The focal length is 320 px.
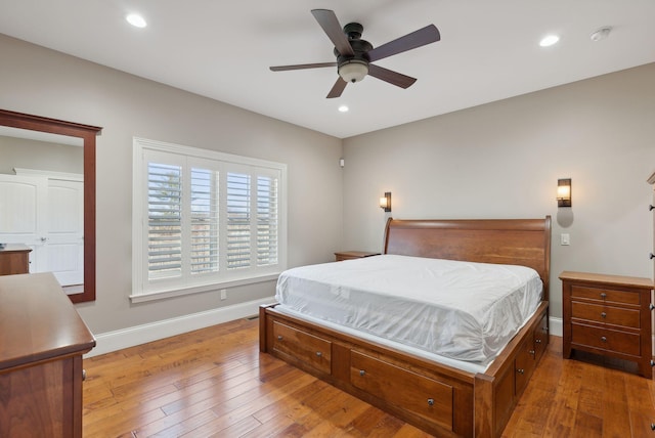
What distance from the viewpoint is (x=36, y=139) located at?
286 centimetres

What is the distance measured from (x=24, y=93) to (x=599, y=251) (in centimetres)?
579

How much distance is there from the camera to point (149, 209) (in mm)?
3494

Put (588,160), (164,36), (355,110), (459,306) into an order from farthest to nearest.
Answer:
1. (355,110)
2. (588,160)
3. (164,36)
4. (459,306)

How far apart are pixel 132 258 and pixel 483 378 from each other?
11.1 feet

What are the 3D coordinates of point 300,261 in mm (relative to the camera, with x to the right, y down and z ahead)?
(-434, 680, 5117)

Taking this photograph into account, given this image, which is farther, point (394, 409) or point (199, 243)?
point (199, 243)

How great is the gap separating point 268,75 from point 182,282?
2.55 meters

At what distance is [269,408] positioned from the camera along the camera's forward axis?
2.26 m

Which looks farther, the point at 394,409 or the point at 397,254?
the point at 397,254

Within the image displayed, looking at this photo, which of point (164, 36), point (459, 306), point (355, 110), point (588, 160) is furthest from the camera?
point (355, 110)

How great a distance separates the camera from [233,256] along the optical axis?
13.9 ft

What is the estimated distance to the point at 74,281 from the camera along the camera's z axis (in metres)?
3.03

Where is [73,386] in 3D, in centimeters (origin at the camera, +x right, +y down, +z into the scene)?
(-74, 48, 92)

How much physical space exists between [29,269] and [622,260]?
222 inches

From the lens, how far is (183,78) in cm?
345

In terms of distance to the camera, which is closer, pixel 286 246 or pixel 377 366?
pixel 377 366

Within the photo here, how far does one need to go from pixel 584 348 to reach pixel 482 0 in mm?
3091

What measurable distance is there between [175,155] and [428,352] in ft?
10.9

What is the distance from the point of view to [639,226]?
126 inches

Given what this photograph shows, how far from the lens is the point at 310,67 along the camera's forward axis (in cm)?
249

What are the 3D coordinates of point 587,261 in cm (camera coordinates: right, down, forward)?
(284, 46, 348)

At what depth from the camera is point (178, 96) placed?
3740 millimetres
